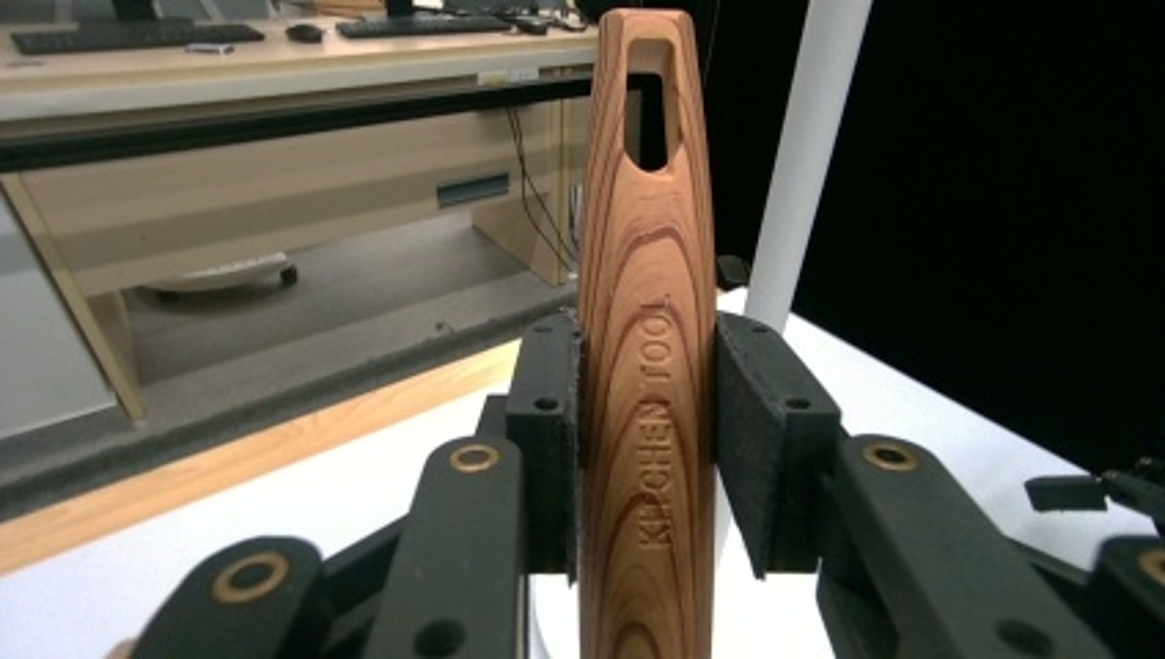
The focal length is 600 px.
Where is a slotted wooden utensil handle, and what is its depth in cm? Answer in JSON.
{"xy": [647, 341], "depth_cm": 9.5}
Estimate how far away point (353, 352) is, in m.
1.655
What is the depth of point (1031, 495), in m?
0.408
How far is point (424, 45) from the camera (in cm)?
144.3
